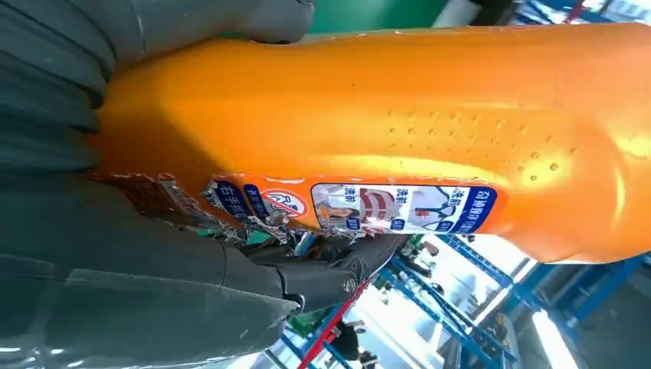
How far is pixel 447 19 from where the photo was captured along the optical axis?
671 mm

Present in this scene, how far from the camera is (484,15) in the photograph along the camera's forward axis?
2.022 feet

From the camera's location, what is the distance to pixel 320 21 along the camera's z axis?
0.397 metres
